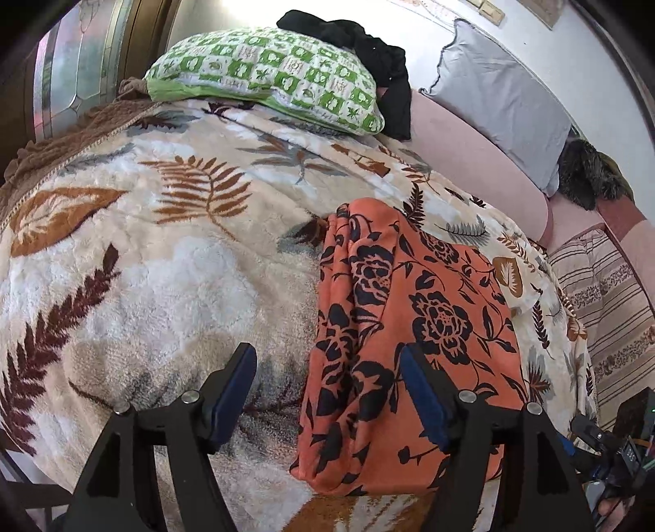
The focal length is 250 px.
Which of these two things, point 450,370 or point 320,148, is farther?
point 320,148

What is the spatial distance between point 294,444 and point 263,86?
0.523 metres

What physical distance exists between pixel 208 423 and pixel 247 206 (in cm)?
22.3

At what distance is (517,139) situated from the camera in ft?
1.832

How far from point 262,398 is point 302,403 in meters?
0.026

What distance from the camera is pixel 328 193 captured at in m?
0.326

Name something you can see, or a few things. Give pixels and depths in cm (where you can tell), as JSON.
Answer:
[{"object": "green checked pillow", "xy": [266, 85], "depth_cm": 35.2}, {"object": "striped cloth", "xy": [605, 286]}, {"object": "grey pillow", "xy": [499, 90]}, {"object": "black garment", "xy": [368, 57]}, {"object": "leaf-patterned blanket", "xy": [163, 266], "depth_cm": 16.1}, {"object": "pink backrest", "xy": [470, 160], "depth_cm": 55.7}]

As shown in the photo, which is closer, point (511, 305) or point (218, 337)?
point (218, 337)

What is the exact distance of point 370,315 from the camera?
16.2cm

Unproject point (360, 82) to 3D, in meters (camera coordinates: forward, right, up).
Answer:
(0.381, 0.068, 0.397)

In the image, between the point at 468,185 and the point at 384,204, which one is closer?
the point at 384,204

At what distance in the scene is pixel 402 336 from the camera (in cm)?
15.6

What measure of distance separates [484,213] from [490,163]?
16.4 cm

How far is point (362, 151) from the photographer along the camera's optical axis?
1.600ft

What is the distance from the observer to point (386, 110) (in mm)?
503

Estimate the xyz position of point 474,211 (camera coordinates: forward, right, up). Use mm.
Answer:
(556, 386, 184)

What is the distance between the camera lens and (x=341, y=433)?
106 millimetres

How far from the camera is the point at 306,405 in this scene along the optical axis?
0.139 m
